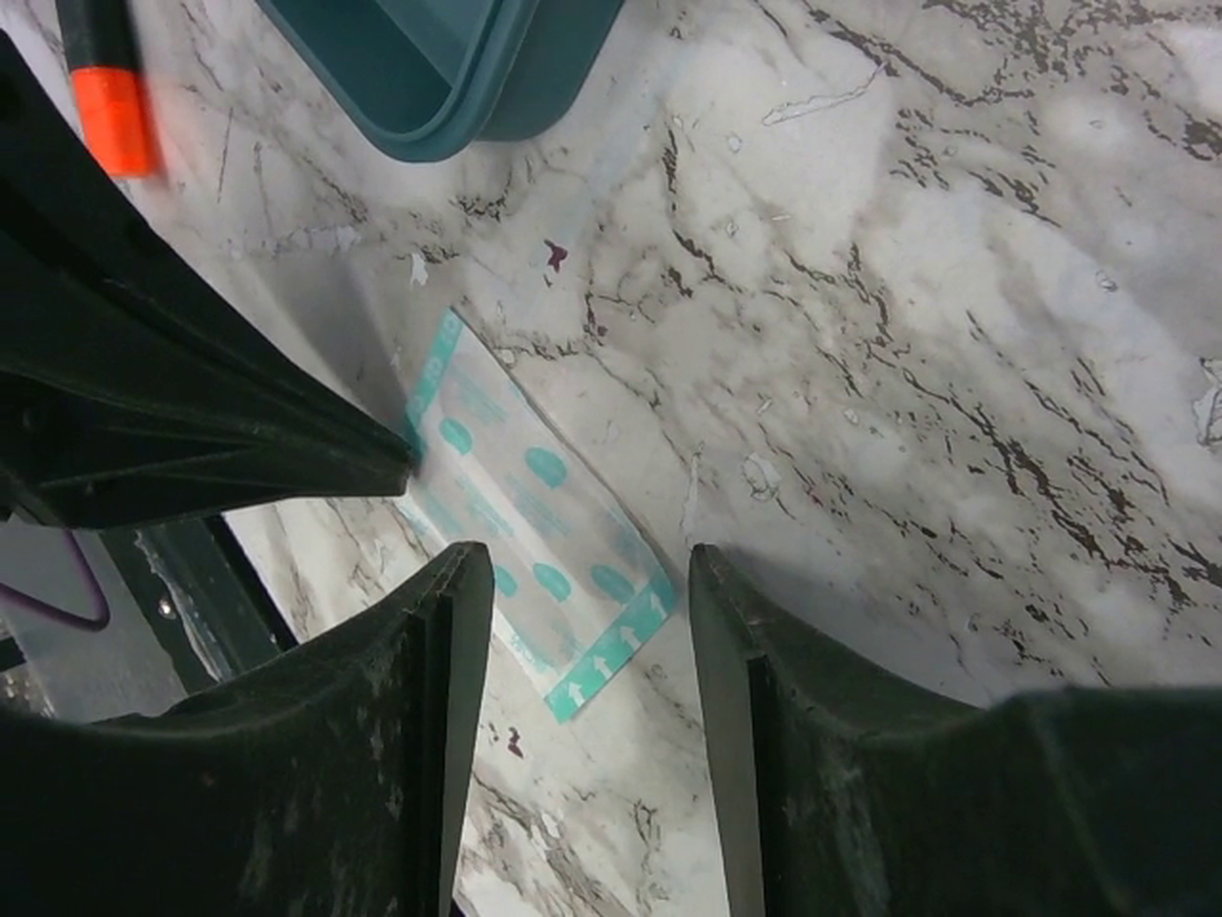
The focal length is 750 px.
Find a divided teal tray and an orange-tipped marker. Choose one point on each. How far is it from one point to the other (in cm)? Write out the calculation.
Divided teal tray: pixel (430, 75), depth ≈ 15.7 cm
Orange-tipped marker: pixel (100, 46), depth ≈ 23.7 cm
Offset in the image plane ≈ 13.6 cm
Depth offset = 23.7 − 15.7 = 8.0 cm
Straight-line distance = √(offset in the image plane² + depth offset²) = √(13.6² + 8.0²) = 15.8 cm
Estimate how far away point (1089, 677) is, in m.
0.11
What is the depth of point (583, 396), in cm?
16.2
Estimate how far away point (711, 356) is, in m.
0.14
